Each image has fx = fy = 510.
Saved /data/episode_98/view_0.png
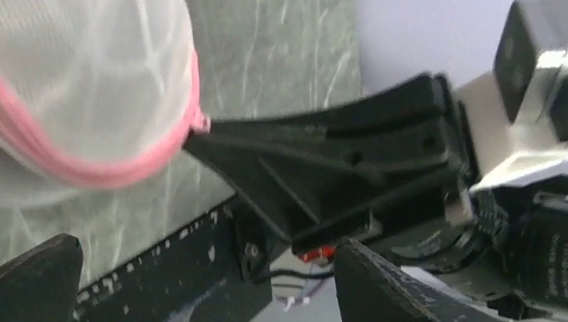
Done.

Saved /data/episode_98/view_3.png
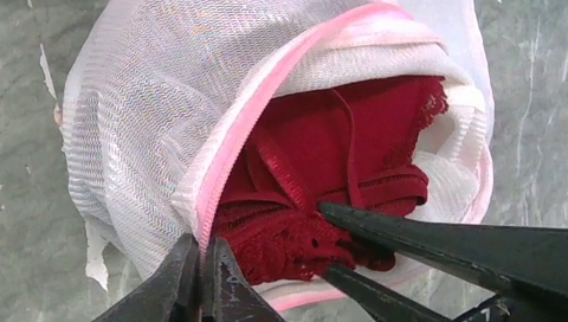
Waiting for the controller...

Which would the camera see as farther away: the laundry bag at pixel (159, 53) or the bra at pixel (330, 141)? That's the bra.
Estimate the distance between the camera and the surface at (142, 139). I'd estimate 152 millimetres.
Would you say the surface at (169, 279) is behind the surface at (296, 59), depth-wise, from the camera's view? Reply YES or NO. NO
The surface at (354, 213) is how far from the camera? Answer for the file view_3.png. 170 millimetres or so.
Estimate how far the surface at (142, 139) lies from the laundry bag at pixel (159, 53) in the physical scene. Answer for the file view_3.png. Best guess: 29 millimetres.
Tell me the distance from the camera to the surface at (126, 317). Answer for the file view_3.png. About 83 millimetres.
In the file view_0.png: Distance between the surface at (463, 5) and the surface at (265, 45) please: Roughly 300 millimetres in a straight line.
